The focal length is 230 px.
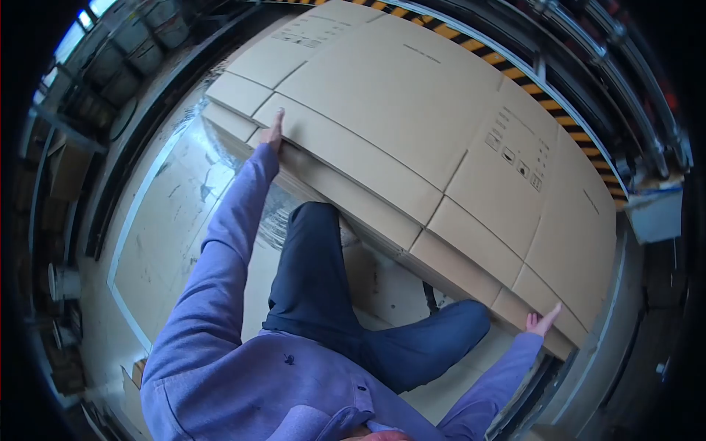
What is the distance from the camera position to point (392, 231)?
541 millimetres

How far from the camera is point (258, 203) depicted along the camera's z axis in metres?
0.384

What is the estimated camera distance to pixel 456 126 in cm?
52.3

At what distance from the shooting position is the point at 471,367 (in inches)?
28.20

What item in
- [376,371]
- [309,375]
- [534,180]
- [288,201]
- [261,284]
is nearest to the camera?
[309,375]

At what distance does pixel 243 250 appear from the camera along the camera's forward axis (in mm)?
295

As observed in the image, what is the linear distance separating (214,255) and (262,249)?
1.744ft

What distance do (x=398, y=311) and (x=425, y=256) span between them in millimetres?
315

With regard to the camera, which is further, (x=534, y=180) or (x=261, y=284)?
(x=261, y=284)

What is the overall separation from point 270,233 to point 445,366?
709mm

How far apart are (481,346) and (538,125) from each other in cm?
87.3

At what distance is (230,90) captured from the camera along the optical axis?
56.1 centimetres

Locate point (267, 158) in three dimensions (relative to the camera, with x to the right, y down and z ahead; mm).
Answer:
(-184, -139, 437)

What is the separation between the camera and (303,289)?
1.572 ft

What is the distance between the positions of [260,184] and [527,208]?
26.24 inches

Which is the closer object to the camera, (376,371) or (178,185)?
(376,371)

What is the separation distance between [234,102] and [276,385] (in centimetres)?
72.0

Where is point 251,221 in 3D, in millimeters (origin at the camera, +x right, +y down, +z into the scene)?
(-174, -4, 350)

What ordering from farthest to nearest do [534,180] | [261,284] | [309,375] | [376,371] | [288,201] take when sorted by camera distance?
[288,201], [261,284], [534,180], [376,371], [309,375]

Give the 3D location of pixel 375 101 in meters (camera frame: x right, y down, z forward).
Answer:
(0.053, -0.326, 0.534)

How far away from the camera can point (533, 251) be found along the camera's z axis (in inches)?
18.65

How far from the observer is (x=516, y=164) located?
1.662ft
